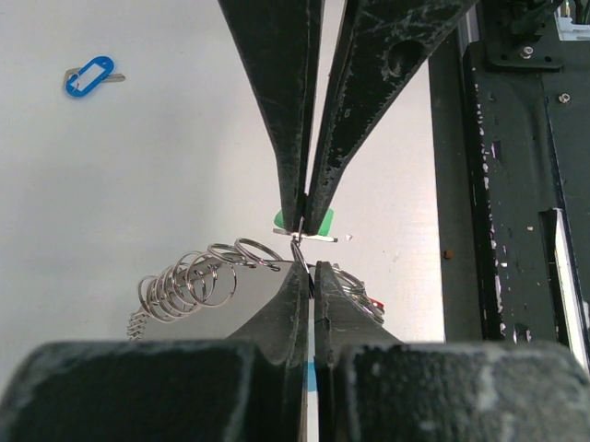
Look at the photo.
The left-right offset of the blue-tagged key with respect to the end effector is 204 mm left.
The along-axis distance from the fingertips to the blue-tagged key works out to 236 mm.
